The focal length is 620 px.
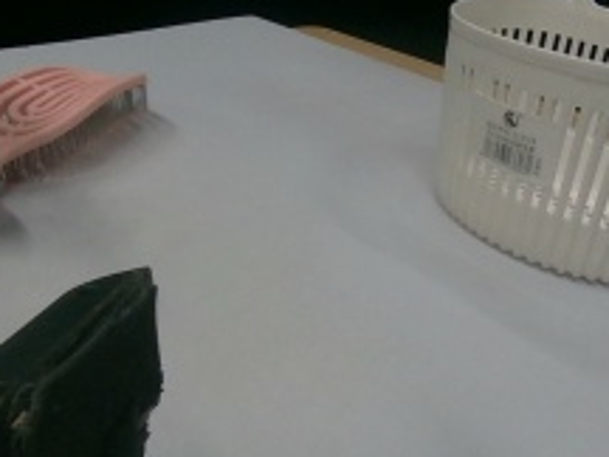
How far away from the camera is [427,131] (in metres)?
0.441

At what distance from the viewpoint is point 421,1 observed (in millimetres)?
1627

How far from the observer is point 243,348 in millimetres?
240

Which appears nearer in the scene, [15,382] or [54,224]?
[15,382]

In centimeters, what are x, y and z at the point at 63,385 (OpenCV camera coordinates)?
(-2.6, 1.7, 6.8)

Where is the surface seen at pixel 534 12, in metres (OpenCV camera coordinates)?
(0.133, -0.124, 0.352)

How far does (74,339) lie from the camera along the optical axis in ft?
0.240

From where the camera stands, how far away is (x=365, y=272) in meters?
0.286

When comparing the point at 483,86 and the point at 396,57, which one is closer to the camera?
the point at 483,86

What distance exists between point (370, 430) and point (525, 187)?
136mm

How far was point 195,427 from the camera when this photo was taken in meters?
0.206

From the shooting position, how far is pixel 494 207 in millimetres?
294

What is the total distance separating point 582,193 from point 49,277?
23.5cm

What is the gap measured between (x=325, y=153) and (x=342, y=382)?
204 mm

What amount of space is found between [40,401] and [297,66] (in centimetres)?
52.2

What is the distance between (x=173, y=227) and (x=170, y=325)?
0.078 m

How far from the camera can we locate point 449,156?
1.039 feet

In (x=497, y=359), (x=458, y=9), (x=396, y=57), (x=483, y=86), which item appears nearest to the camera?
(x=497, y=359)

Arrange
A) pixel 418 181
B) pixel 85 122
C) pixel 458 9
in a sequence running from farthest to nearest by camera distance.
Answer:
1. pixel 85 122
2. pixel 418 181
3. pixel 458 9

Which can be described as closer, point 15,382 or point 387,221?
point 15,382

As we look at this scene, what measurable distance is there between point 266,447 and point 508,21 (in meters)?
0.279

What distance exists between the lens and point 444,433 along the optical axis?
0.668 ft

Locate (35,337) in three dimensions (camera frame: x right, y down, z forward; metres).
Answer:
(-0.032, 0.013, 0.075)
